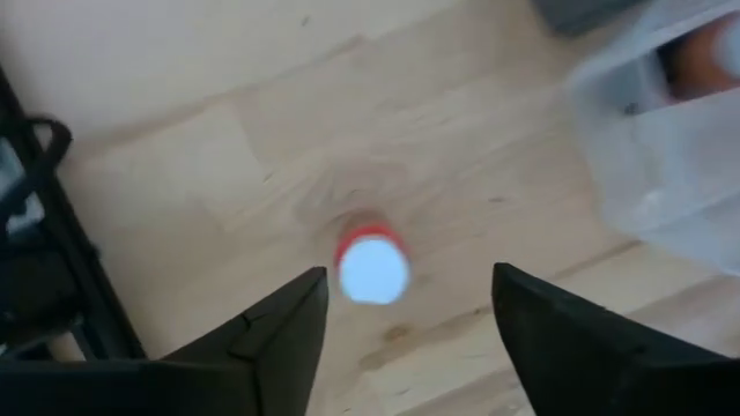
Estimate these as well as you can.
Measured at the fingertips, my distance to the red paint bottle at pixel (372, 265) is 1.8 inches.
